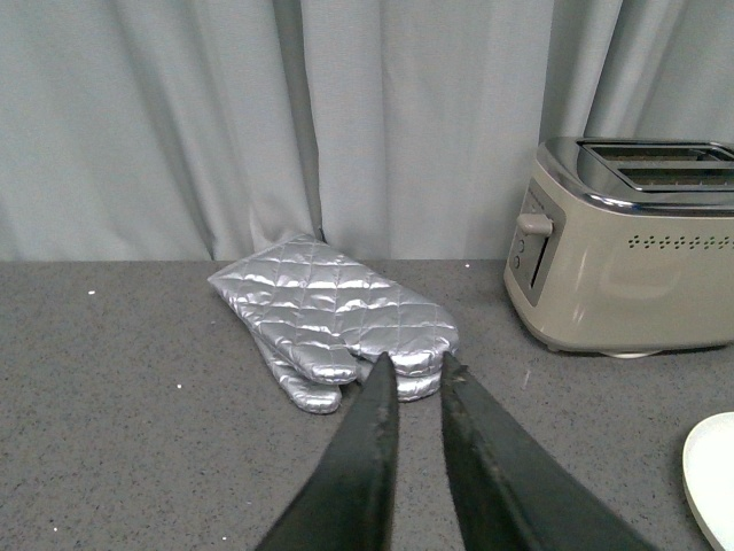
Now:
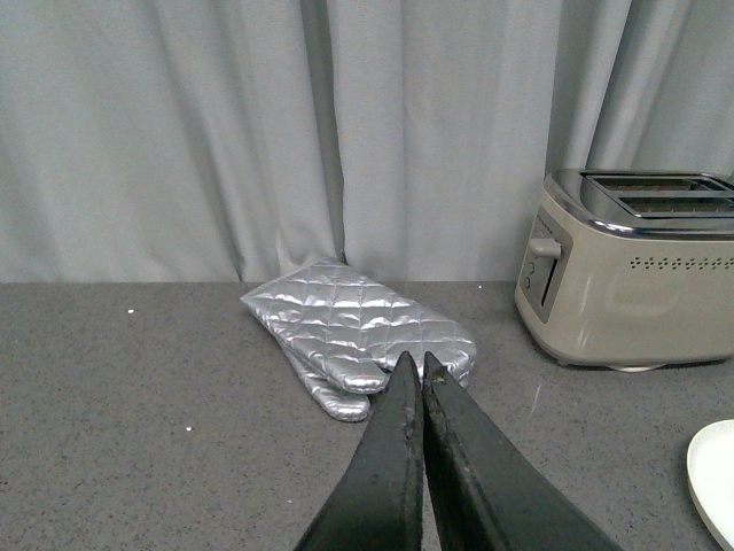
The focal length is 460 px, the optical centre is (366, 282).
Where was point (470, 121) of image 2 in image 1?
[457, 83]
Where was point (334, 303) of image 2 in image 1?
[308, 284]
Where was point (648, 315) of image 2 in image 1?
[646, 298]
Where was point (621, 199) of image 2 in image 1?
[620, 170]
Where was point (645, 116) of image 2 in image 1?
[649, 79]
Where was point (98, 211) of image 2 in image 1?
[52, 184]
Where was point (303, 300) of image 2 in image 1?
[275, 280]
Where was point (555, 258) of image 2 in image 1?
[546, 236]
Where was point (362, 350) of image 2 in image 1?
[336, 336]
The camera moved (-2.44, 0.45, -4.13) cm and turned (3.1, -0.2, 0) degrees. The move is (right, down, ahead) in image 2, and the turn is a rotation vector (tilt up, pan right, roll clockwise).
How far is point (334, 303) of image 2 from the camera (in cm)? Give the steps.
Same point in image 1: (308, 284)
Lens distortion: small
With the camera's turn undone = (308, 284) rotated by (-3.1, 0.2, 0) degrees = (310, 309)
Parallax in x = 310 - 334 = -24 px
Pixels from centre = 310 - 366 = -56 px
Depth = (focal length * move right - pixels from centre * move ahead) / parallax = (460 * (-2.44) - (-56) * (-4.13)) / (-24) = (-1122.4 - 231.28) / (-24) = -1353.68 / (-24) = 56.4 cm
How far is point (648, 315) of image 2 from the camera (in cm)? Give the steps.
Same point in image 1: (646, 298)
Lens distortion: small
With the camera's turn undone = (646, 298) rotated by (-3.1, 0.2, 0) degrees = (649, 323)
Parallax in y = 323 - 315 = 8 px, too small to triangulate
Depth by eye: about 47.3 cm
